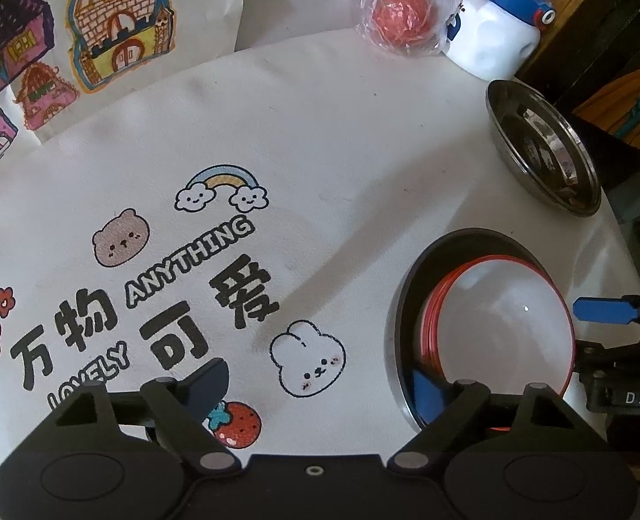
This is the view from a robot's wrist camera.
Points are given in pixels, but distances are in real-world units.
Euclidean the spot at (565, 299)–the spot at (95, 297):
358 millimeters.
depth reading for the spot at (565, 299):
234 millimeters.
Distance (the spot at (200, 102), the spot at (52, 364)):
211 millimeters.
the spot at (52, 364) depth from viewpoint:
141 millimeters.
